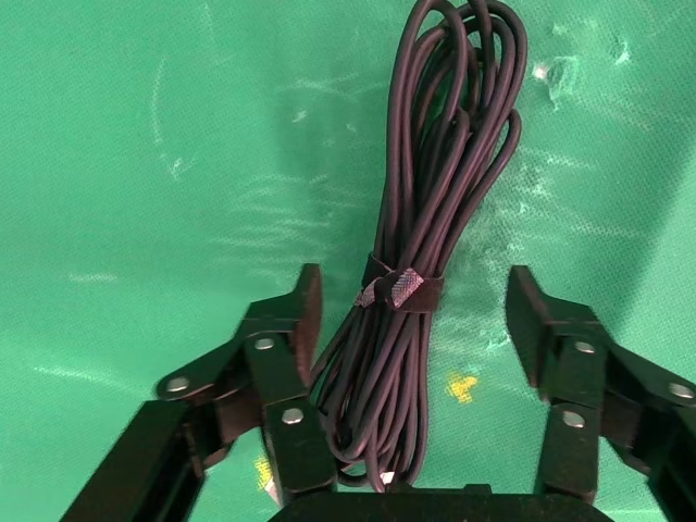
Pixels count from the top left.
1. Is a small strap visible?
Yes
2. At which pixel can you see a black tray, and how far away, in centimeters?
I'd need a view that shows the black tray, and this one doesn't.
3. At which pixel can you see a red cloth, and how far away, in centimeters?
I don't see any red cloth in this image.
